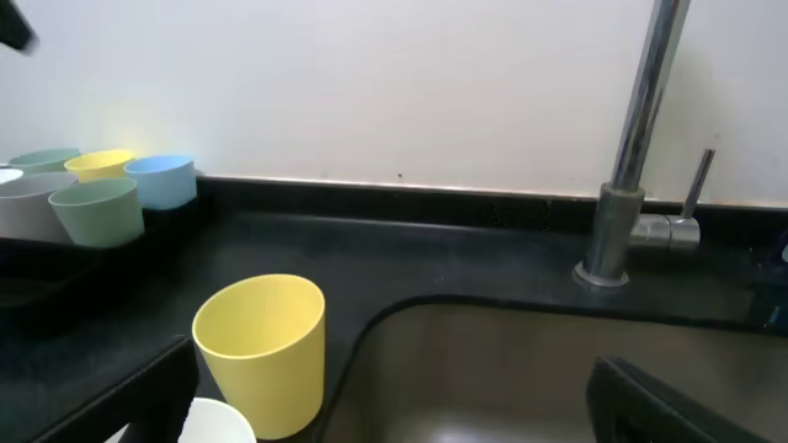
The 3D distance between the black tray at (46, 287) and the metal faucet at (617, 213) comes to 55.6 centimeters.
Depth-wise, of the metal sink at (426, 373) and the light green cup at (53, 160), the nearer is the metal sink.
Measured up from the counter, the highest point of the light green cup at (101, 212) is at 8.3 centimeters.
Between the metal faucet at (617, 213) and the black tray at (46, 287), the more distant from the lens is the black tray.
